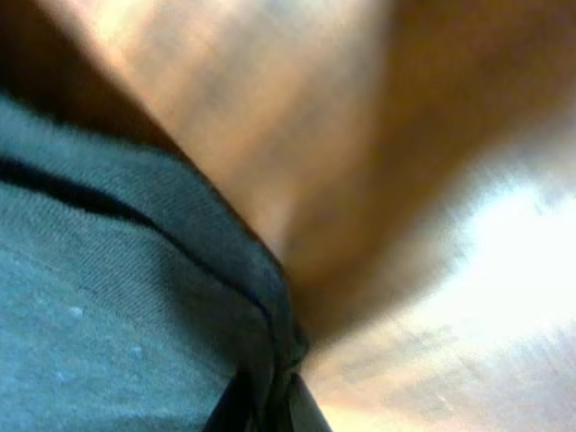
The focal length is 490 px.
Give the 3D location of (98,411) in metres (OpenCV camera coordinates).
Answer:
(-0.047, 0.048, 0.117)

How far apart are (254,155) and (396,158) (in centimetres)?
1.8

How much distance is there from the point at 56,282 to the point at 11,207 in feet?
0.06

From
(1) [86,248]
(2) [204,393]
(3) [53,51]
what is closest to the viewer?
(3) [53,51]

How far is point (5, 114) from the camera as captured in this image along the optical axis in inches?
2.59

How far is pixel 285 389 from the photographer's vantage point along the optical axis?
8.3cm

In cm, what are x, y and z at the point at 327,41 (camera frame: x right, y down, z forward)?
(0.4, -1.8, 5.1)

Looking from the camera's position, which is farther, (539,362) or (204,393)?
(204,393)

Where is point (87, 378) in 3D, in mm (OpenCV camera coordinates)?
(-45, 37, 107)

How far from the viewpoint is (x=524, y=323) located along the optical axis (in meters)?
0.07

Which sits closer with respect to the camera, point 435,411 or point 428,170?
point 428,170

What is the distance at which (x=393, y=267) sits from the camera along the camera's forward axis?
2.82 inches

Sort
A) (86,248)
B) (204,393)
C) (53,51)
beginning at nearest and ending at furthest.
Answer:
(53,51) < (86,248) < (204,393)

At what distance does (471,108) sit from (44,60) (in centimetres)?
5.1

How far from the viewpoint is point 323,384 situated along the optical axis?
9.6 cm

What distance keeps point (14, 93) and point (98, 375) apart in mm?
67

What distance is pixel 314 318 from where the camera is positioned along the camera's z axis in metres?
0.08

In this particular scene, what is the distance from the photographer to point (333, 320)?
8.2 centimetres

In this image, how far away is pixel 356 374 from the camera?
9.1cm

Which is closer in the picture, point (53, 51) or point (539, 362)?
point (53, 51)

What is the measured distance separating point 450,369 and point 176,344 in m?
0.05

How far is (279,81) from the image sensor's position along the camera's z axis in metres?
0.06
